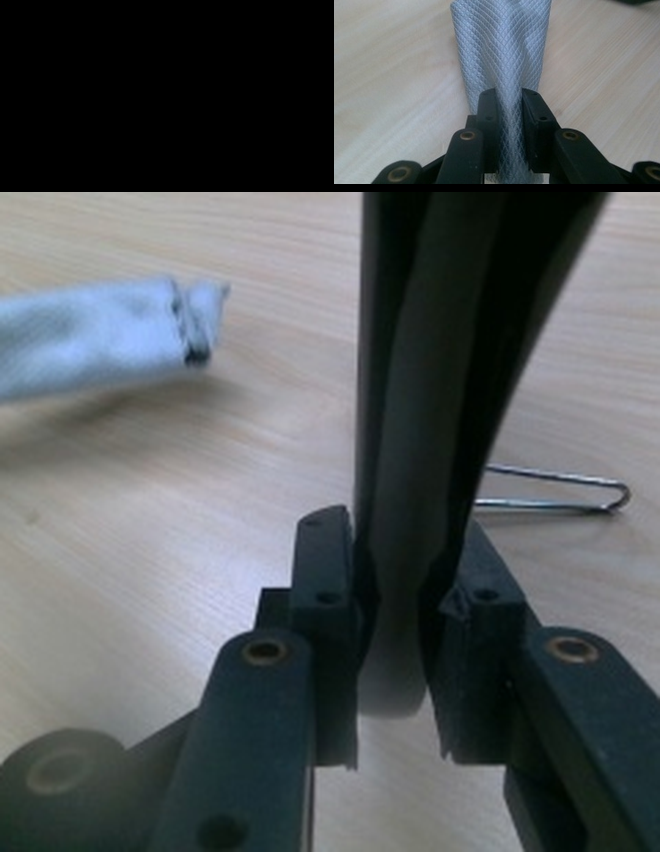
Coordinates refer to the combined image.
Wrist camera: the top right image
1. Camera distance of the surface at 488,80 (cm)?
10.9
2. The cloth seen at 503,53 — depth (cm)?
9.9
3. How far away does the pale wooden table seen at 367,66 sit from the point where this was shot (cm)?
15.1
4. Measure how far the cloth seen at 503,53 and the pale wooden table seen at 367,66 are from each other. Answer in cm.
11.9
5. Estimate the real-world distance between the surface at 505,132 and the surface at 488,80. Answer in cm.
3.2
